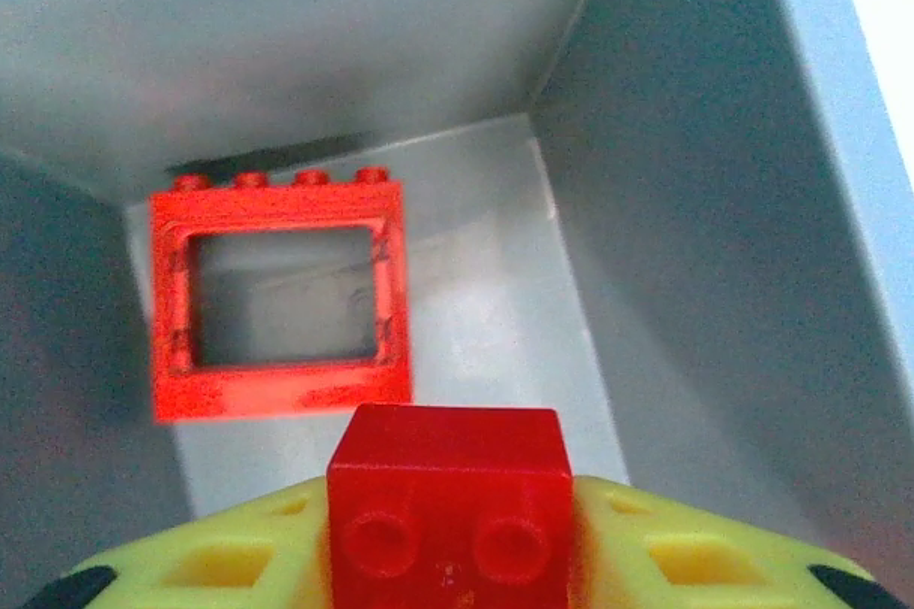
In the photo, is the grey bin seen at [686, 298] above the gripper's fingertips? yes
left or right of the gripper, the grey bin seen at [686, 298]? right
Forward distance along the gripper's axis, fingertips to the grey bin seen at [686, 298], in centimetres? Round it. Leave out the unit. 4
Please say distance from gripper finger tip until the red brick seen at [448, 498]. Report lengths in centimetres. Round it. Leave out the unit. 2
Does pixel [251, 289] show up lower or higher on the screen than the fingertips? higher
